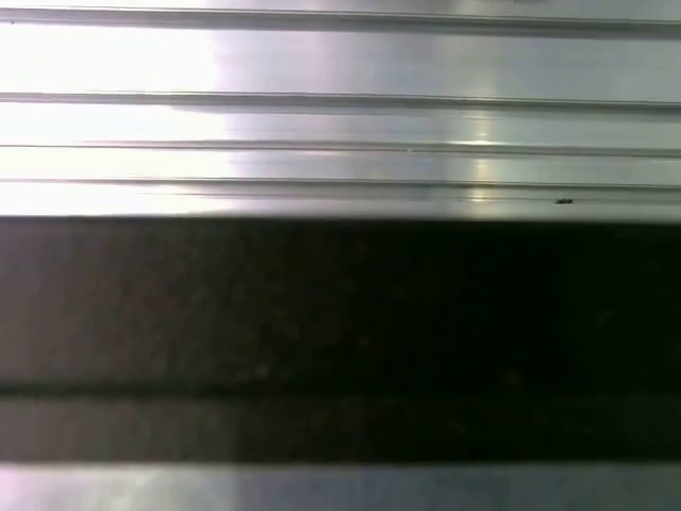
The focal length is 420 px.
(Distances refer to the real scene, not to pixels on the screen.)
Q1. distance between the spot at (244, 49) and the spot at (164, 38)? Reply in plain English.
A1. approx 38 mm

Q2. distance between the spot at (364, 53) and the spot at (42, 23)? Reply in plain English.
A2. approx 150 mm

Q3. distance between the spot at (35, 430) and the spot at (219, 466)? Reply in plain English.
A3. approx 73 mm

Q4. Could you figure out which of the spot at (35, 430) and the spot at (66, 190) is farther away? Reply in plain English.
A4. The spot at (66, 190), by depth.

Q5. The spot at (244, 49) — depth? Reply in plain English.
A5. The spot at (244, 49) sits about 196 mm away.

